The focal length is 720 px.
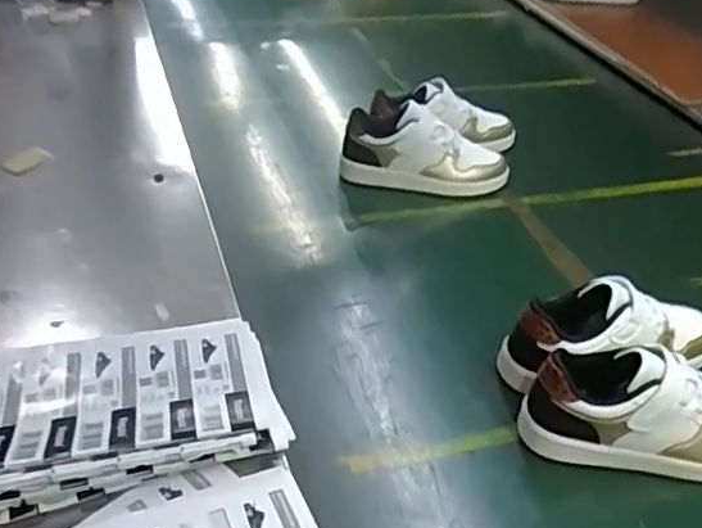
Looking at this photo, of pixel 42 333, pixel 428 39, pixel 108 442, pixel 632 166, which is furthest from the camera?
pixel 428 39

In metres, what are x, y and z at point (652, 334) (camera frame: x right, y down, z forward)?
(0.267, 0.063, 0.636)

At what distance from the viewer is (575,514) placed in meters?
0.562

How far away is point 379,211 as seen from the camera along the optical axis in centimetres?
89.8

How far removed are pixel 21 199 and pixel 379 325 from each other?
447 mm

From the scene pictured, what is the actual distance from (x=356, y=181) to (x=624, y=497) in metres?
0.498

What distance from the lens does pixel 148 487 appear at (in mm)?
507

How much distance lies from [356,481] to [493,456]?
0.120 meters

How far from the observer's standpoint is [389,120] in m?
0.913

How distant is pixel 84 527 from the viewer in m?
0.483

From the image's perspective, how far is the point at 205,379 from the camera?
590 mm

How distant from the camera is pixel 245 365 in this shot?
60.8cm

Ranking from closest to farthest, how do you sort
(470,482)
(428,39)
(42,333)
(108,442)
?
(108,442) → (470,482) → (42,333) → (428,39)

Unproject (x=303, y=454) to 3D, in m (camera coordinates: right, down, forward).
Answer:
(-0.039, 0.155, 0.583)

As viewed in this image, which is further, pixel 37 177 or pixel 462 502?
pixel 37 177

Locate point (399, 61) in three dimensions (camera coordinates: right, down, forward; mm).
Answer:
(88, -365, 1328)

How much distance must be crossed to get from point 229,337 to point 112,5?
1.008 metres

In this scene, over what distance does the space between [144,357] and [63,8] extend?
3.215 feet

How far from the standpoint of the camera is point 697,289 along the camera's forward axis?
776mm

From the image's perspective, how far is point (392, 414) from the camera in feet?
2.055

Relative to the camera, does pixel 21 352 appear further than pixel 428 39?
No

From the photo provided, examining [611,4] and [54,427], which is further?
[611,4]
